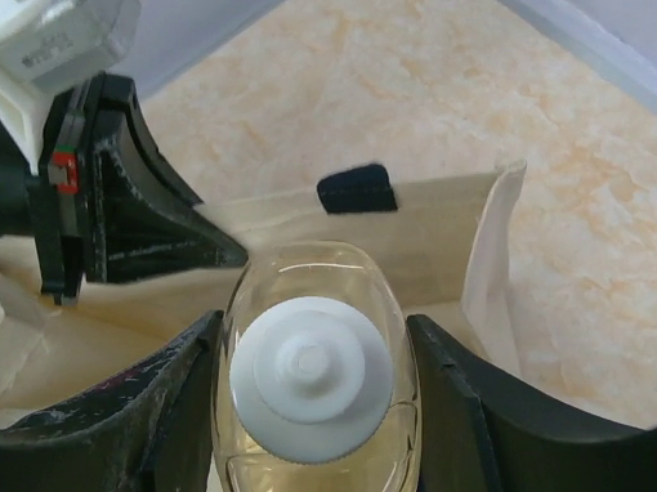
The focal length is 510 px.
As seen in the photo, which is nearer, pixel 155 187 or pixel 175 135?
pixel 155 187

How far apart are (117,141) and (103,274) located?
78 millimetres

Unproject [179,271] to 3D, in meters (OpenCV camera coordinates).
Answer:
(-0.080, 0.014, 0.272)

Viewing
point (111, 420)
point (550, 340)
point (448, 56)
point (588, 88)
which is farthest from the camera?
point (448, 56)

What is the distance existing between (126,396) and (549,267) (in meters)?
0.45

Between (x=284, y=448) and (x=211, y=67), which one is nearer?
(x=284, y=448)

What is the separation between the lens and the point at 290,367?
0.11 meters

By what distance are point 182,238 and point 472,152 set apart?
14.15 inches

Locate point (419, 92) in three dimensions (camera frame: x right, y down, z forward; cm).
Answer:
(10.2, -17.2, 56.4)

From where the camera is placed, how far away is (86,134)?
0.664 ft

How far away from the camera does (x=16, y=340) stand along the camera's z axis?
0.29m

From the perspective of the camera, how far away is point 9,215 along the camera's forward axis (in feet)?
0.71

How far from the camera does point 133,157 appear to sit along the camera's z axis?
8.86 inches

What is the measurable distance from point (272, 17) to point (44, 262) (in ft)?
1.75

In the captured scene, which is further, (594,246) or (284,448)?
(594,246)

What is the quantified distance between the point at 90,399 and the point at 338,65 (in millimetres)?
577

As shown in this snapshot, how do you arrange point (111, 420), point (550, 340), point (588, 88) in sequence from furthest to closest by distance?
1. point (588, 88)
2. point (550, 340)
3. point (111, 420)

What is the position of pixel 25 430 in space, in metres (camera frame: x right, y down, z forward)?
(-0.040, 0.024, 0.065)

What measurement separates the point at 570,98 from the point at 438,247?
35.4 centimetres

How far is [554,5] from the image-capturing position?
1.836 feet

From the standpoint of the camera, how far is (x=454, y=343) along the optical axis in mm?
113

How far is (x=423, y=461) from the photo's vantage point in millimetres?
119

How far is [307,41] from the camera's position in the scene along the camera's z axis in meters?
0.63
